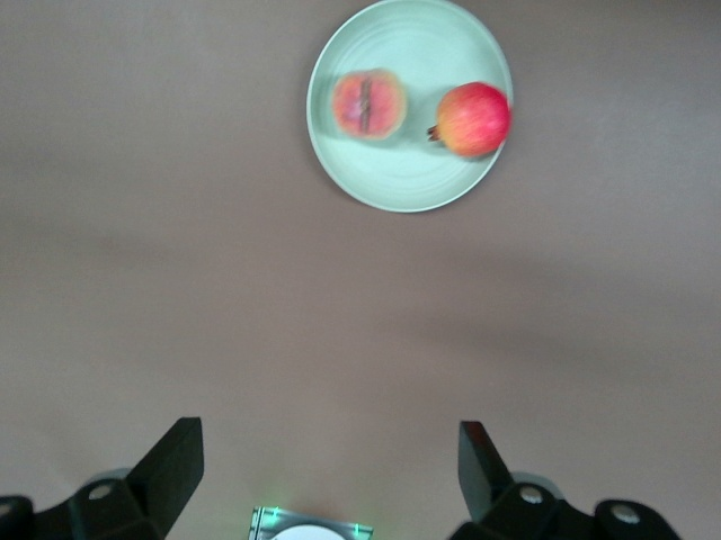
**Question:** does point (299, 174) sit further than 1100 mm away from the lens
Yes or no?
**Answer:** no

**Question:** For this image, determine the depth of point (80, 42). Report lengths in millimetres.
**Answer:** 490

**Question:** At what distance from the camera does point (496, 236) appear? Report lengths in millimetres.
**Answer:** 550

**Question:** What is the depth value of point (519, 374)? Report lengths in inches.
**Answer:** 24.0

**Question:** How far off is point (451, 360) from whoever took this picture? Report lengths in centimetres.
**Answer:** 60.5

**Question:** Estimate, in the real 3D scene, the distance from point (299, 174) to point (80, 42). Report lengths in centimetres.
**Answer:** 28.5

